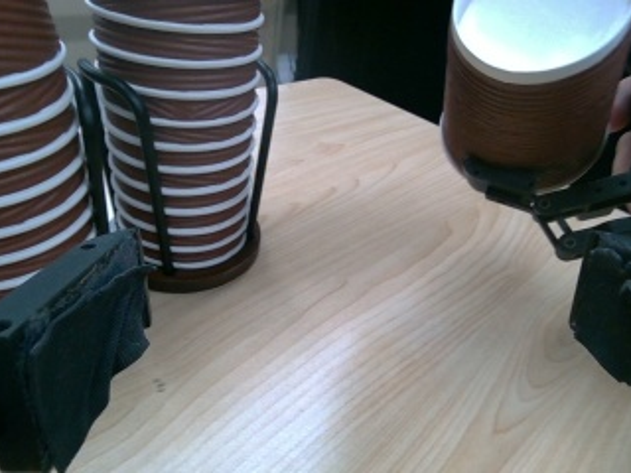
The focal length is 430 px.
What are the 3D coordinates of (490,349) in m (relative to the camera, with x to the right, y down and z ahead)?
(0.110, 0.072, 0.270)

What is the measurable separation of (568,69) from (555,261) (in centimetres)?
24.6

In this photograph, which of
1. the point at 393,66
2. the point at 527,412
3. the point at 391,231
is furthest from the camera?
the point at 393,66

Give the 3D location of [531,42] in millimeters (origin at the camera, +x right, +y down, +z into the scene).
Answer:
(81, -73, 160)

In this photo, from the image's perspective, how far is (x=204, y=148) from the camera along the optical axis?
22.6cm

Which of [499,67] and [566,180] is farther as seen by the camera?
[566,180]

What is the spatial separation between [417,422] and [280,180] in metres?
0.248

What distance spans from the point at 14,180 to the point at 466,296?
0.275 meters

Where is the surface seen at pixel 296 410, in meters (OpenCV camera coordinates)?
(-0.010, 0.090, 0.219)

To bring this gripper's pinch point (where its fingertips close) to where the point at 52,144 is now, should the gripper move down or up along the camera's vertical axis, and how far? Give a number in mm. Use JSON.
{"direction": "up", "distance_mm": 44}

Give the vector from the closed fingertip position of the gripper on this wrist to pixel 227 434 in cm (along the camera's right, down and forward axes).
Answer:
(-5.2, 8.9, 9.2)

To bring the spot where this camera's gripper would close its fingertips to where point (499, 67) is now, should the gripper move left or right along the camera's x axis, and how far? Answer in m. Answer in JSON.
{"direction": "right", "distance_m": 0.061}

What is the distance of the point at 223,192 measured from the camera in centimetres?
25.2

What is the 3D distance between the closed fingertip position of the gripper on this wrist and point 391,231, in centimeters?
25.4

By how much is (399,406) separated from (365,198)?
0.694 feet

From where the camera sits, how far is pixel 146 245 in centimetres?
26.1

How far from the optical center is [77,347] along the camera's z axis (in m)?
0.066

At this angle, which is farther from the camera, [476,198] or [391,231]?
[476,198]

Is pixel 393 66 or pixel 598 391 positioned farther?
pixel 393 66

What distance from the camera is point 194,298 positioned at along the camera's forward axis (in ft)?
0.886

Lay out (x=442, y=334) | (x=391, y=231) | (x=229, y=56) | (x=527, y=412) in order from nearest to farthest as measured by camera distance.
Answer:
1. (x=229, y=56)
2. (x=527, y=412)
3. (x=442, y=334)
4. (x=391, y=231)

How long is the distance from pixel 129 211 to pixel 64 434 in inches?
8.18

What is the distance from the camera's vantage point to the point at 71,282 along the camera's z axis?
2.66 inches

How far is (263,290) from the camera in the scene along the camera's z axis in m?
0.284

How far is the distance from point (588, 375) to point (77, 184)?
308mm

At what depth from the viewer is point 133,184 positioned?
237 mm

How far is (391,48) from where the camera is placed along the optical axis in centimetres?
124.6
